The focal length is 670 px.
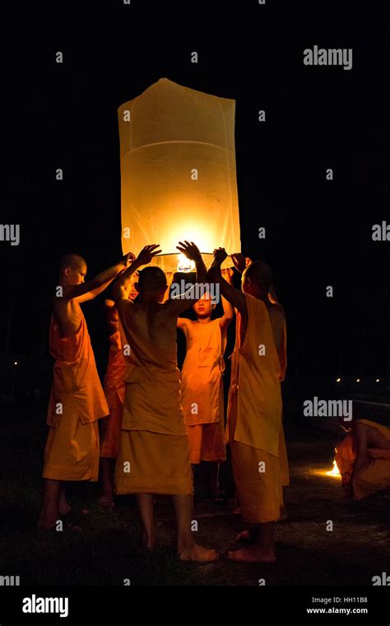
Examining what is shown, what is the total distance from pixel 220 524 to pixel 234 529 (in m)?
0.19

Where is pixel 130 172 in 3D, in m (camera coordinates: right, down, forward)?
(-0.48, -1.05, 4.97)

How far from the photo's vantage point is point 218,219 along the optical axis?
4820 mm

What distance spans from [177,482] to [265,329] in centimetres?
116

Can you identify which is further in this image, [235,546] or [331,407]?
[331,407]

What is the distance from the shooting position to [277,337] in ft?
15.4

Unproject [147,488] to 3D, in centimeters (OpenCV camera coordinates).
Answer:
(-30, 113, 429)

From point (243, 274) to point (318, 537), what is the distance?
6.36 ft

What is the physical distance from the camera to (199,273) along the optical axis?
4.41 meters

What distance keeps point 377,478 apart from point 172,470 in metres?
2.51

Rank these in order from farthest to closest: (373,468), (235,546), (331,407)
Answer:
1. (331,407)
2. (373,468)
3. (235,546)

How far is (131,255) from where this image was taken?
194 inches

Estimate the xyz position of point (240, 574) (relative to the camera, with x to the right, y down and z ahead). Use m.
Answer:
(0.27, 1.54, 3.93)

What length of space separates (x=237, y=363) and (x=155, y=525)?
1.49 metres

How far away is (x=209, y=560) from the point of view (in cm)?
416

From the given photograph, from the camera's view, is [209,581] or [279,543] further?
[279,543]

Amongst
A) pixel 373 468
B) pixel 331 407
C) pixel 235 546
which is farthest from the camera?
pixel 331 407

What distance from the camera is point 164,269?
196 inches

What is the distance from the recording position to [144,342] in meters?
4.42

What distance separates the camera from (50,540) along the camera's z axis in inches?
177

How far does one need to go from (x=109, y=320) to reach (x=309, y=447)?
16.1 ft

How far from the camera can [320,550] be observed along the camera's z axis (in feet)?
14.4

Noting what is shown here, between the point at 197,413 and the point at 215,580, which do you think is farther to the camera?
the point at 197,413
